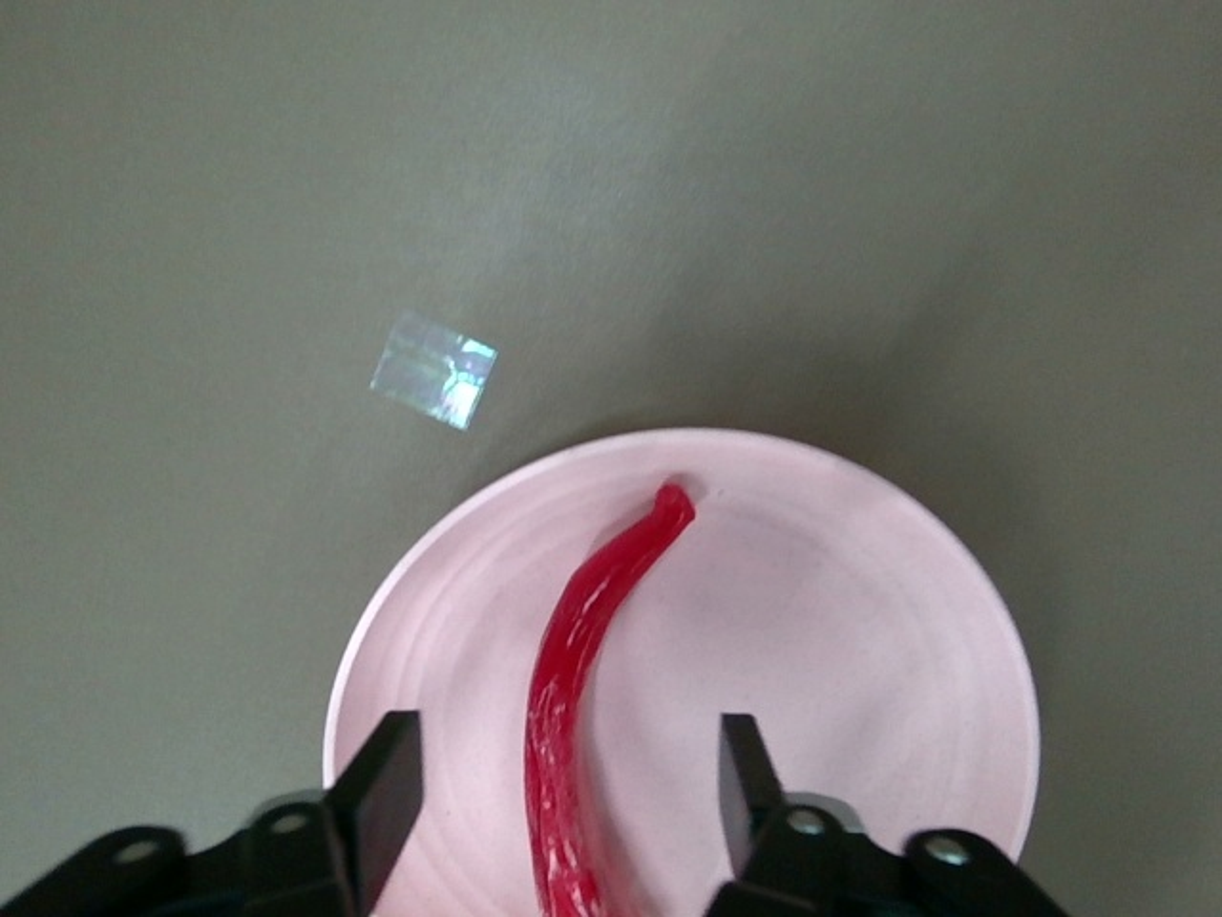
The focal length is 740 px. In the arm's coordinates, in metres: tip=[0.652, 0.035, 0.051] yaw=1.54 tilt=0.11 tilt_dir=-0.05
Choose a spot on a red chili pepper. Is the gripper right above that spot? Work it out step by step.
Red chili pepper: at (552, 717)
Going straight down, the gripper lands at: (579, 663)
Gap right in the picture ≈ -0.008 m
Gap up in the picture ≈ -0.015 m
Picture right, in the arm's axes = (cos(yaw), sin(yaw)) = (cos(1.54), sin(1.54)) = (0.031, 1.000)
Picture up, in the arm's axes = (-sin(yaw), cos(yaw)) = (-1.000, 0.031)
Move = gap right × picture right + gap up × picture up = -0.008 × (0.031, 1.000) + (-0.015) × (-1.000, 0.031) = (0.015, -0.008) m
Goal = tip + move = (0.652, 0.035) + (0.015, -0.008) = (0.667, 0.027) m
Length of the move = √(0.015² + (-0.008)²) = 0.017 m
Lined up (within 0.02 m)? 0.017 < 0.02, so yes
